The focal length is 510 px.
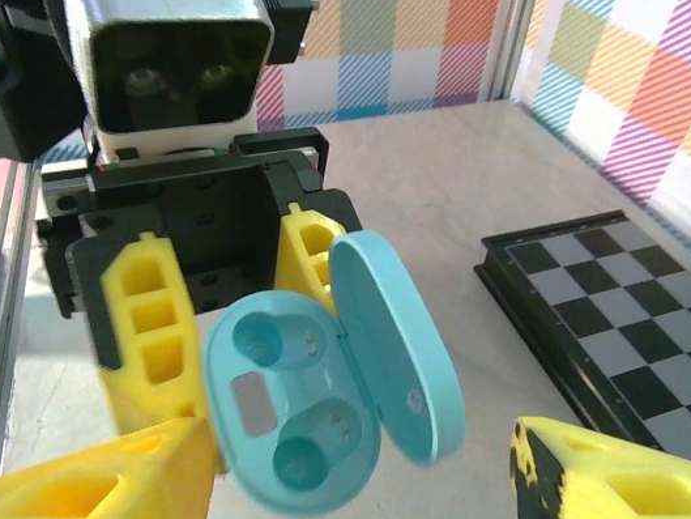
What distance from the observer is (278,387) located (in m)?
0.130

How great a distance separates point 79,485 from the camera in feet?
0.236

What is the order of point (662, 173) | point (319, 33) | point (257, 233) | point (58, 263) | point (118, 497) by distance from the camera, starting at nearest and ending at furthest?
point (118, 497)
point (58, 263)
point (257, 233)
point (662, 173)
point (319, 33)

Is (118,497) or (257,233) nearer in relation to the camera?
(118,497)

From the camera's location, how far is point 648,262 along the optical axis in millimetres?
505

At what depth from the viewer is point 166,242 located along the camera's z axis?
0.143 m

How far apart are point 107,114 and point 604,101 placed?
0.719 metres

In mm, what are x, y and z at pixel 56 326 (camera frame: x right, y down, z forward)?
(-266, 61, 475)

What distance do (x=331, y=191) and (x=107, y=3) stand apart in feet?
0.289

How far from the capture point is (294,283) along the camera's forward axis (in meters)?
0.165

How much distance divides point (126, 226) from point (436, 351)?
0.305 ft

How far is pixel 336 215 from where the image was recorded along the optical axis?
0.167 metres

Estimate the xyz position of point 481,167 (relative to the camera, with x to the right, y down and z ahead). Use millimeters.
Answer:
(184, -124, 690)

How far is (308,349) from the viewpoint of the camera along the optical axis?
0.142m

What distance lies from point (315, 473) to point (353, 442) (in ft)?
0.039

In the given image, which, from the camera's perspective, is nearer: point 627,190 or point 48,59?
point 48,59

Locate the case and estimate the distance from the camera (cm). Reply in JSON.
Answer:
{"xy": [297, 394], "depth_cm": 13.1}

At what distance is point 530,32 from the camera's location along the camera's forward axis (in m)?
0.794
